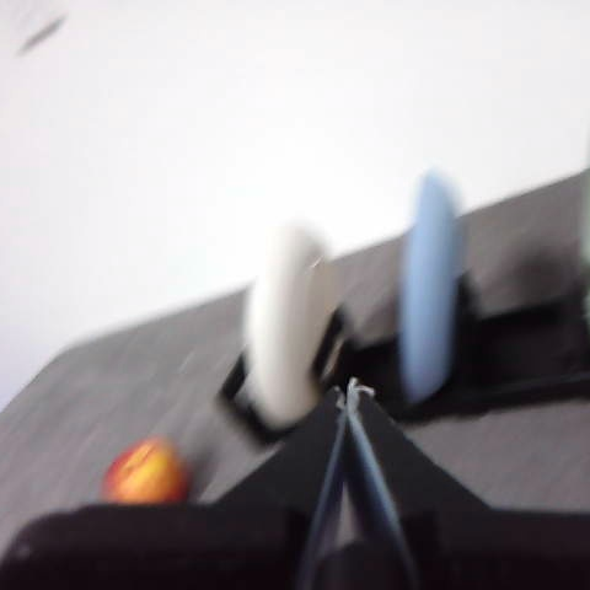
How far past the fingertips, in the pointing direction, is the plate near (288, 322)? Approx. 11.5 inches.
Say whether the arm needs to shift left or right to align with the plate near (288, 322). Left.
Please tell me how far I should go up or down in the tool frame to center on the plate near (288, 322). 4.4 inches down.
